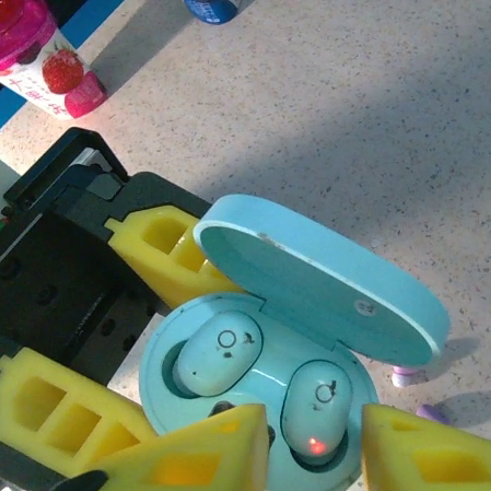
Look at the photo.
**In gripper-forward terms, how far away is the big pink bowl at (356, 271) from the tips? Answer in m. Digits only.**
Not in frame.

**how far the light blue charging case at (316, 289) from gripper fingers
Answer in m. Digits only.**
0.030

